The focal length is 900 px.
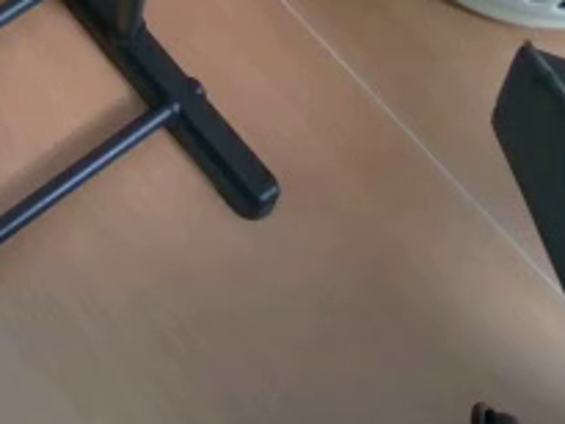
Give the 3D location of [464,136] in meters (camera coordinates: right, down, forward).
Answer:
(0.160, -0.071, 0.862)

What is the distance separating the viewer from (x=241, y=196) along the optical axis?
77.6 cm

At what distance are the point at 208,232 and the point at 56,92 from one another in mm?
184

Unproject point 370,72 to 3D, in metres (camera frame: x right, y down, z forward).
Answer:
(0.078, -0.130, 0.859)

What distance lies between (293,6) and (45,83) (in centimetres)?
24.9

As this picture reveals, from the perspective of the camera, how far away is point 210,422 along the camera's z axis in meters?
0.735

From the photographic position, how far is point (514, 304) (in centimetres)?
82.3

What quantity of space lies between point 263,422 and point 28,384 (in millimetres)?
188

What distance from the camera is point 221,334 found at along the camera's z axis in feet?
2.488

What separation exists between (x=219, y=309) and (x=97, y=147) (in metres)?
0.171

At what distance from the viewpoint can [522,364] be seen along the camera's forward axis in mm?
808

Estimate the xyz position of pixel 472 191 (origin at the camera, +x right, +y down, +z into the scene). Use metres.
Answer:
(0.162, -0.021, 0.847)

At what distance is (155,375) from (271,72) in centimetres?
29.3

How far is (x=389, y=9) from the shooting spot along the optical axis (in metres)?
0.884

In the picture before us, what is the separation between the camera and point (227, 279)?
772mm

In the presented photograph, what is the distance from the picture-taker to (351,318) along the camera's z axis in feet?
2.584

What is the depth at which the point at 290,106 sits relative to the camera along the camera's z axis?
832mm

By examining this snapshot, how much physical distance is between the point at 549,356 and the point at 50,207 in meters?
0.432
